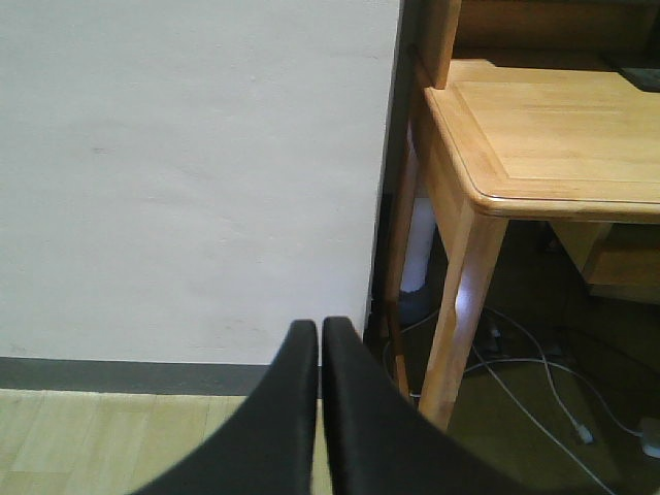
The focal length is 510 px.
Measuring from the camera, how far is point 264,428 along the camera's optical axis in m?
0.074

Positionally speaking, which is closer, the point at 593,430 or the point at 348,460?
the point at 348,460

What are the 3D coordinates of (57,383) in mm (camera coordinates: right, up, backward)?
(-588, -354, -1155)

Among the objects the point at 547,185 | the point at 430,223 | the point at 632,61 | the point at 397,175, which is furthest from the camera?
the point at 430,223

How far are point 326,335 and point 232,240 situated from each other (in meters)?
0.831

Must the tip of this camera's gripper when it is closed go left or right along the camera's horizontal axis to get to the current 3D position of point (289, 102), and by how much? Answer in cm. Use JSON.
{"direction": "left", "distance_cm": 4.5}

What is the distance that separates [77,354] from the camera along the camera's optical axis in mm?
1112

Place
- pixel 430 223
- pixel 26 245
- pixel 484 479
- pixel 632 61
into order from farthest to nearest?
pixel 430 223 → pixel 26 245 → pixel 632 61 → pixel 484 479

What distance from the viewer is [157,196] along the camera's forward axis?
0.870 meters

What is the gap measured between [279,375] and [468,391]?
1.255 m

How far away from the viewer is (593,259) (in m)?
0.577

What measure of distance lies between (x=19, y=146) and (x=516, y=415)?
1.145 meters

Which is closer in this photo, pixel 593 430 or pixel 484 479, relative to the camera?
pixel 484 479

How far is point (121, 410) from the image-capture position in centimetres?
113.0

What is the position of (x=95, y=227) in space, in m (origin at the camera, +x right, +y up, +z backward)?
(-0.396, -0.003, -0.909)

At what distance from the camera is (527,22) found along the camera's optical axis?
35.68 inches

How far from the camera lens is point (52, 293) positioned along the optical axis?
1006mm

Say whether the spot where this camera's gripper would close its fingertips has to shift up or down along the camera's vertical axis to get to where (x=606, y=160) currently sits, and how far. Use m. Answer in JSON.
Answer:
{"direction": "up", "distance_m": 0.104}

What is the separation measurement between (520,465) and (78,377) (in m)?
0.972

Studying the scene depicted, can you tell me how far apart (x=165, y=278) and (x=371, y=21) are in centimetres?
59.8

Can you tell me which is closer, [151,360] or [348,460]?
[348,460]

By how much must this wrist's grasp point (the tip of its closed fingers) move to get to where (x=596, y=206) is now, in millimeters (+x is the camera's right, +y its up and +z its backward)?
(276, 49, -393)

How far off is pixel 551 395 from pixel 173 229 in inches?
37.74

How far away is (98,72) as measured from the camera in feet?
2.438

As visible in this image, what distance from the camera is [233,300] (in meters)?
1.012

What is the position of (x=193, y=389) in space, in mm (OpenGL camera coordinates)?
(-286, -373, -1167)

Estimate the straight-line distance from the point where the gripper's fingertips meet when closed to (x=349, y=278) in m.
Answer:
0.859
